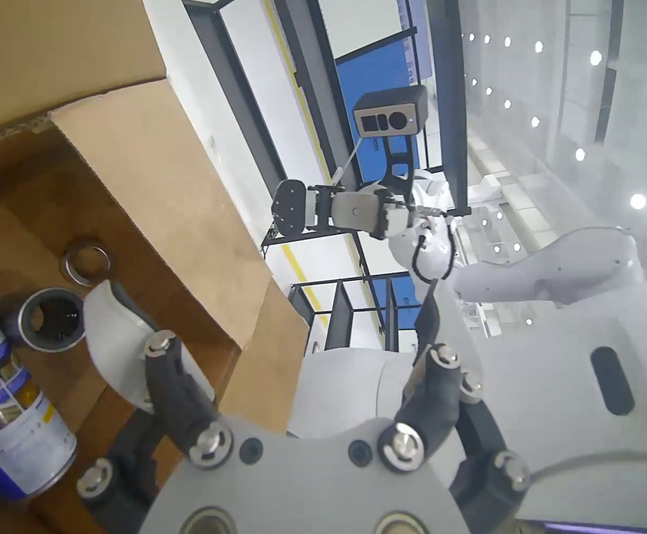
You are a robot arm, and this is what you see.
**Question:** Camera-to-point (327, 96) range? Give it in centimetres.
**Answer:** 79.8 centimetres

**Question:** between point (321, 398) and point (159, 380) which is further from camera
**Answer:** point (321, 398)

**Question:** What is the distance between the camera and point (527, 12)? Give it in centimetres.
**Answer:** 402.6 centimetres

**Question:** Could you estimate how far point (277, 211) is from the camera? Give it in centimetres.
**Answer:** 26.1 centimetres

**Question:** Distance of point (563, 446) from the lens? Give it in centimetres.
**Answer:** 23.5 centimetres

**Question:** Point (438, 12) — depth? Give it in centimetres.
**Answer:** 56.5 centimetres

